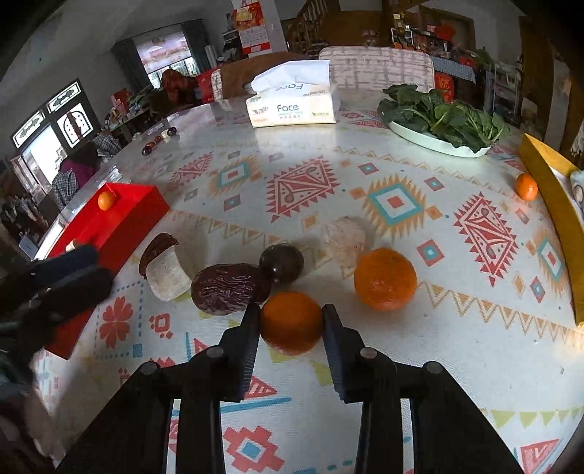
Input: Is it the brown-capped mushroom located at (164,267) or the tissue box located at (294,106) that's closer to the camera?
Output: The brown-capped mushroom is nearer.
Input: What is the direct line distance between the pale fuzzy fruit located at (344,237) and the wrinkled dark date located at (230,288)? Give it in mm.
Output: They're about 77 mm apart.
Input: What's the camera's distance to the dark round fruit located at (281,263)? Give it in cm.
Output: Depth: 13.6 cm.
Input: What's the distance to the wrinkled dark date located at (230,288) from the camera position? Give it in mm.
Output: That's 123 mm.
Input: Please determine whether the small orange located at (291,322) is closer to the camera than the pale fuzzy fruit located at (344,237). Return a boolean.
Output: True
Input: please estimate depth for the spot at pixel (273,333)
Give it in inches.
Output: Around 4.1 in.
